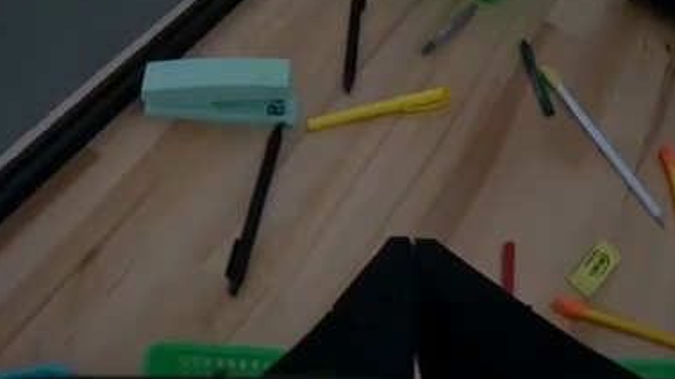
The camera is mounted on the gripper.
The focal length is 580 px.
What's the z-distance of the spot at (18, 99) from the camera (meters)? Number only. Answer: 1.428
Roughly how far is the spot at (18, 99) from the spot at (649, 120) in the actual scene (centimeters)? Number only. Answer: 140.0
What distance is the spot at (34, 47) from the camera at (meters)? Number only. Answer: 1.501
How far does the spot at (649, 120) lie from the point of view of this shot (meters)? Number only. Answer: 0.536
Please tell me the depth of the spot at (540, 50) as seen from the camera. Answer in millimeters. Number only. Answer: 560
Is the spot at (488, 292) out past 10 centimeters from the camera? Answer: No.
